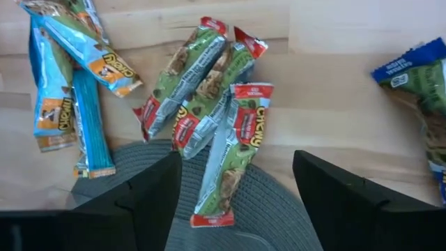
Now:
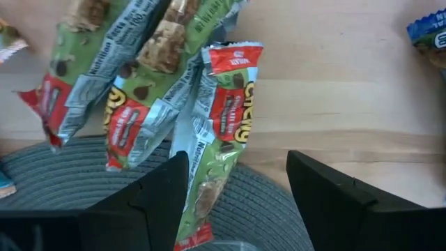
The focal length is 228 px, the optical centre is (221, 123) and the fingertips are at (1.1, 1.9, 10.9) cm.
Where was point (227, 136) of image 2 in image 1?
[245, 140]
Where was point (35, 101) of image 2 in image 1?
[140, 113]
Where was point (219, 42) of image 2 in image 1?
[242, 81]
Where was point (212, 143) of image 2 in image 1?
[235, 145]
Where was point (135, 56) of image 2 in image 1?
[195, 89]
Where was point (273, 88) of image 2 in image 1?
[281, 113]
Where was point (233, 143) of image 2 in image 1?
[249, 146]
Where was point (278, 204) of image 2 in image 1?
[287, 206]
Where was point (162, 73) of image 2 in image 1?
[209, 99]
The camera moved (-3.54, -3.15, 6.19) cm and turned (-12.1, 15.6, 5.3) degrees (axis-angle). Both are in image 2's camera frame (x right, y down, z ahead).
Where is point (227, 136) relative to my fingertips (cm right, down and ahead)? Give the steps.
Match in image 1: (245, 140)
Lens distortion: small
Corrected for the turn = (245, 140) rotated by (12.1, -15.6, -5.3) degrees = (181, 92)
Disparity in x = 181 − 227 = -46 px
Pixels from centre = 181 − 221 = -40 px
Depth = (focal length × move right − pixels from centre × move ahead) / disparity = (228 × (-3.54) − (-40) × 6.19) / (-46) = (-807.12 − (-247.6)) / (-46) = -559.52 / (-46) = 12.2 cm
Right of the camera = (x − centre x) × depth / focal length = (227 − 221) × 12.2 / 228 = 0.3 cm
Down from the camera = (y − centre y) × depth / focal length = (136 − 123) × 12.2 / 228 = 0.7 cm
Offset = (right, down, depth) − fingertips = (0.3, 0.7, 12.2) − (1.1, 1.9, 10.9) = (-0.8, -1.2, 1.3) cm
Between the fingers? no
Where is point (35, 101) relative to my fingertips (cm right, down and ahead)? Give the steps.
Match in image 1: (140, 113)
Lens distortion: small
Corrected for the turn = (140, 113) rotated by (12.1, -15.6, -5.3) degrees = (53, 70)
Disparity in y = 70 − 101 = -31 px
Pixels from centre = 70 − 123 = -53 px
Depth = (focal length × move down − pixels from centre × move ahead) / disparity = (228 × (-3.15) − (-53) × 6.19) / (-31) = (-718.2 − (-328.07)) / (-31) = -390.13 / (-31) = 12.6 cm
Right of the camera = (x − centre x) × depth / focal length = (35 − 221) × 12.6 / 228 = -10.3 cm
Down from the camera = (y − centre y) × depth / focal length = (101 − 123) × 12.6 / 228 = -1.2 cm
Offset = (right, down, depth) − fingertips = (-10.3, -1.2, 12.6) − (1.1, 1.9, 10.9) = (-11.4, -3.1, 1.7) cm
Between the fingers? no
